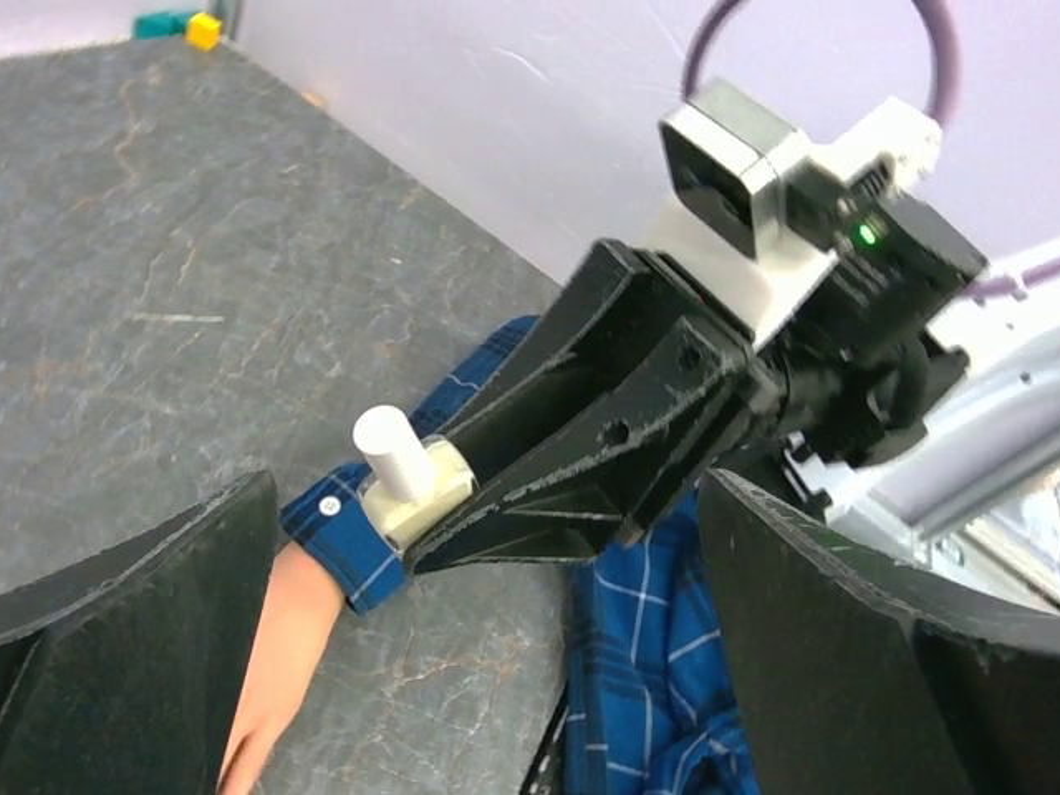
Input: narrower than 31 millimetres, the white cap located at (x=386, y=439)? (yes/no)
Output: yes
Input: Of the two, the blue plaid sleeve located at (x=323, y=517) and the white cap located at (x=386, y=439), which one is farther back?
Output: the blue plaid sleeve
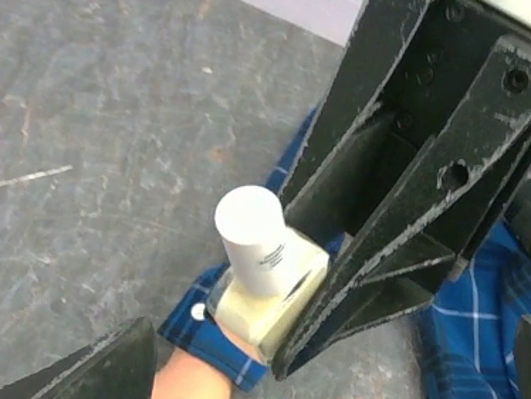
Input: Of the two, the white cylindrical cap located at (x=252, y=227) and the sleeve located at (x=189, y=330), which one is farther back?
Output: the sleeve
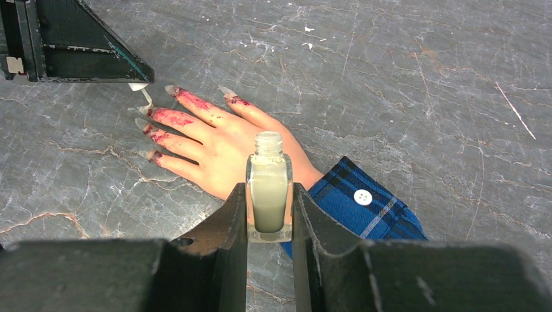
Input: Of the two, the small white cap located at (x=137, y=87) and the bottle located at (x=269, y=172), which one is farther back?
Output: the small white cap
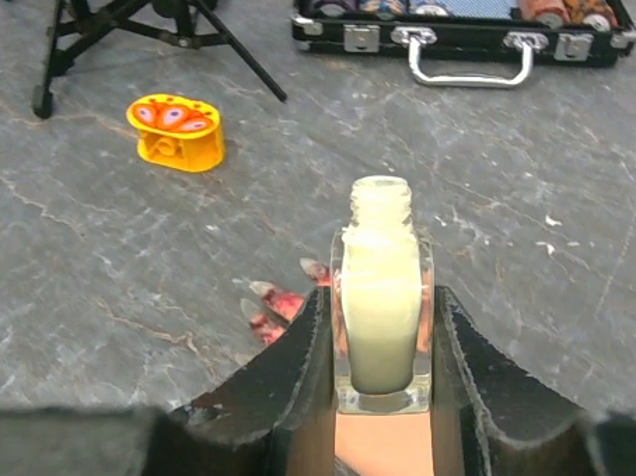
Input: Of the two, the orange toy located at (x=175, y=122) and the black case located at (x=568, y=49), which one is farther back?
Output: the black case
